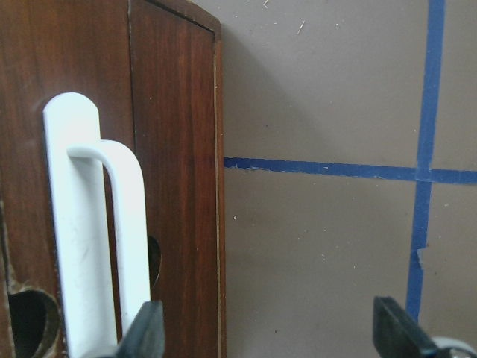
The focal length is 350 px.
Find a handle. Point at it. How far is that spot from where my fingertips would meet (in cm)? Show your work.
Where the fingertips would meet: at (265, 305), depth ≈ 16.0 cm
Handle: at (78, 153), depth ≈ 15.3 cm
Ahead = object depth - fingertip depth = 15.3 - 16.0 = -0.7 cm
Right of the fingertips ≈ -8.3 cm
Down from the fingertips ≈ -7.0 cm
Distance = √(ahead² + right² + down²) = √((-0.7)² + (-8.3)² + (-7.0)²) = 10.9 cm
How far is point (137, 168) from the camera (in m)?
0.15
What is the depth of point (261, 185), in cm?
29.8
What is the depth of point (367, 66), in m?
0.25
